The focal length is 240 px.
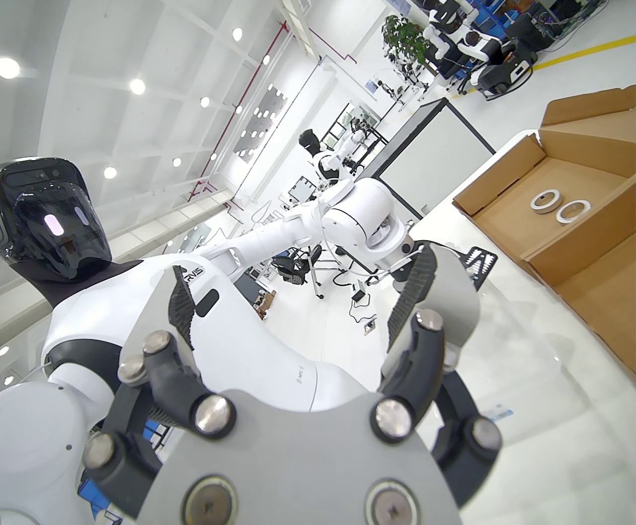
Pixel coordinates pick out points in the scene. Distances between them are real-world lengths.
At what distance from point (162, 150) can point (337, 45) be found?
4.11 m

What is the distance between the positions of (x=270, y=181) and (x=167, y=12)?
340.0 cm

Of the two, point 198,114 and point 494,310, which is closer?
point 494,310

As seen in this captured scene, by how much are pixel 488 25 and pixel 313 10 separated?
3753 mm

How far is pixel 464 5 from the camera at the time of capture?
72.82 inches

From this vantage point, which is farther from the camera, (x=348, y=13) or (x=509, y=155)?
(x=348, y=13)

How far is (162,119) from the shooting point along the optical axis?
13.256ft

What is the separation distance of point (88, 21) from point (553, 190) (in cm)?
416.1

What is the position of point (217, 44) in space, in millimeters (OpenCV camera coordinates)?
(-1500, -3544, 3896)

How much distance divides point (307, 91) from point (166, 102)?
294.0cm

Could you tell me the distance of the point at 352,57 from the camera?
15.389 feet

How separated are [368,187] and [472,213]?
40.7 centimetres

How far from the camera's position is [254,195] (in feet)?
19.65

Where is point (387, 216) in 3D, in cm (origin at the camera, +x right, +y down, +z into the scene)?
(12.9, -5.8, 37.8)

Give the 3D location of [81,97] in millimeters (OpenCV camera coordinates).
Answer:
(-2791, -1944, 2783)

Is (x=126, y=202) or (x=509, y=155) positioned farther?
(x=126, y=202)

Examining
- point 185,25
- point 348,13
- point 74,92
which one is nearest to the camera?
point 74,92

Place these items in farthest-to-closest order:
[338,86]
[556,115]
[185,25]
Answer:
1. [338,86]
2. [185,25]
3. [556,115]

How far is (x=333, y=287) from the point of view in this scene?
3.29 metres

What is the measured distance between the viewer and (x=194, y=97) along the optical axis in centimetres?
426.4

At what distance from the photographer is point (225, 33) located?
3.85 metres

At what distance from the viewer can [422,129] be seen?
35.76 inches

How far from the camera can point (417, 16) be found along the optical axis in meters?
3.00
